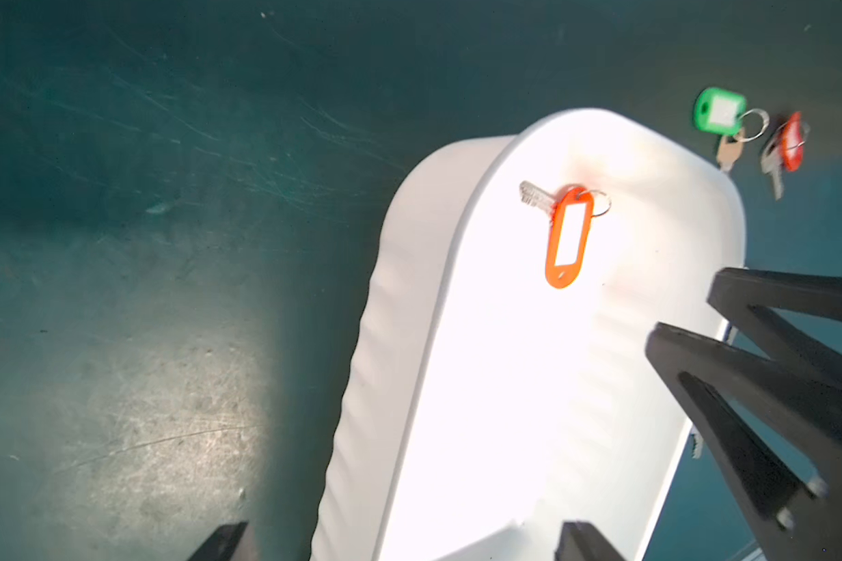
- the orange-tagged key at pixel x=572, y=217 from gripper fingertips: 0.16 meters.
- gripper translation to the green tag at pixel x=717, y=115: Right 0.18 meters / up 0.04 meters / forward 0.21 meters.
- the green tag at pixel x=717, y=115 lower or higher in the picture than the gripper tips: Higher.
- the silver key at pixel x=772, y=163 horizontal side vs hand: Right.
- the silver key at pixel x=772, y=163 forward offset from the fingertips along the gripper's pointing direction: 0.25 meters.
